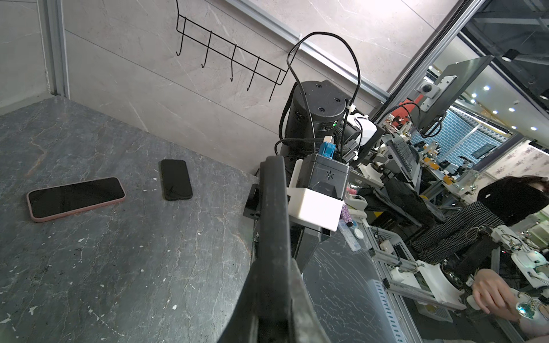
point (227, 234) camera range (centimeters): 54.6
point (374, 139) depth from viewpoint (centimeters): 48.3
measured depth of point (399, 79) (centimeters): 63.4
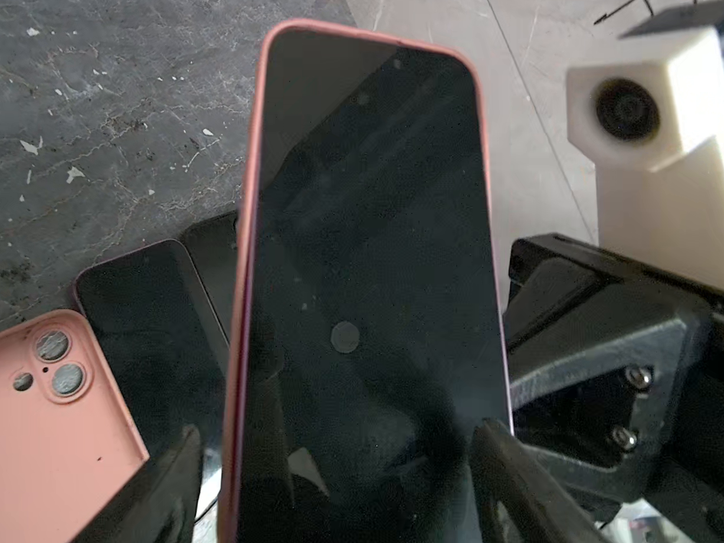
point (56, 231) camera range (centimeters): 20.8
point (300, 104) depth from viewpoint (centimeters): 10.2
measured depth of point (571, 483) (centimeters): 13.6
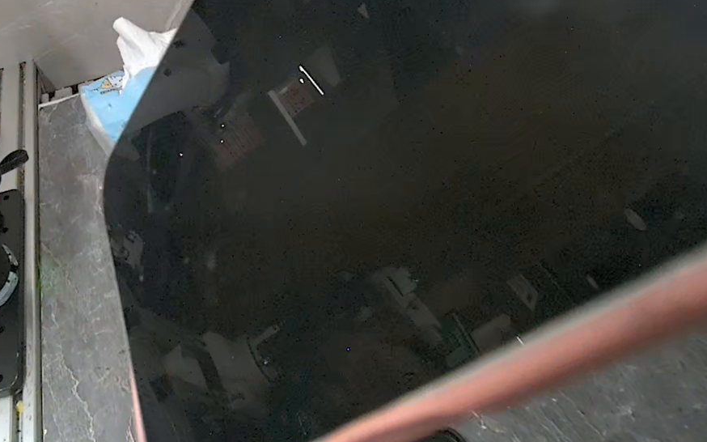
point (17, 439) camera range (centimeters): 34.1
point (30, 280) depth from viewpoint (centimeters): 41.0
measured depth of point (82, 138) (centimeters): 50.9
